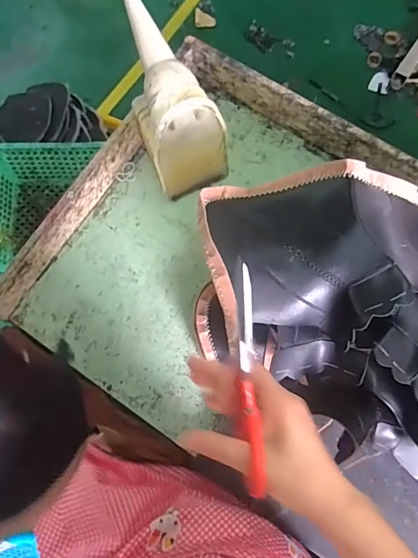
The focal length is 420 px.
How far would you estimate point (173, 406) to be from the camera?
2.069ft

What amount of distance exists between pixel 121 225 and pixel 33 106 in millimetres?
716

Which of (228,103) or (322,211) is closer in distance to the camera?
(322,211)

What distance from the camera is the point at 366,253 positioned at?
420 millimetres

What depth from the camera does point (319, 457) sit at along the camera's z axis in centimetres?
30.2

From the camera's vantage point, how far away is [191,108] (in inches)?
20.94

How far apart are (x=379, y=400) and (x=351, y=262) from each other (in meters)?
0.155

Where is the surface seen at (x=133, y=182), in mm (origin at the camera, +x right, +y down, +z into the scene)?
(-127, -160, 714)

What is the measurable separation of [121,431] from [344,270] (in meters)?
0.415

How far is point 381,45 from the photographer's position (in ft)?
5.321

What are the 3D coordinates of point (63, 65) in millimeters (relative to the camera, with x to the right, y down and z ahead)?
(-562, -822, 1664)

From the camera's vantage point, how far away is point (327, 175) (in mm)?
446

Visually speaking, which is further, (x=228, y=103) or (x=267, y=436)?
(x=228, y=103)

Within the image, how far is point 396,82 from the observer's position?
155.9 cm

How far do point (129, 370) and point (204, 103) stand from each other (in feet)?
1.296

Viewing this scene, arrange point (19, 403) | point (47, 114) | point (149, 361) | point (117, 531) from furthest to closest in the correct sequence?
point (47, 114) > point (149, 361) > point (117, 531) > point (19, 403)

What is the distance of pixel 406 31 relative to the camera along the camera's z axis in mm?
1634

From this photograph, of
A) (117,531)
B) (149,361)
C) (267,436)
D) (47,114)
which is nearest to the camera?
(267,436)

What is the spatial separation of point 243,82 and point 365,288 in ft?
1.448

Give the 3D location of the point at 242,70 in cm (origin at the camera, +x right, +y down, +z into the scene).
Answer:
(5.3, -33.0, 68.5)

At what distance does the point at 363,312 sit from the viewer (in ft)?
1.337

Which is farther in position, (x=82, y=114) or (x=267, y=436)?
(x=82, y=114)

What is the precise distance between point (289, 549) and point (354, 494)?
0.871 feet
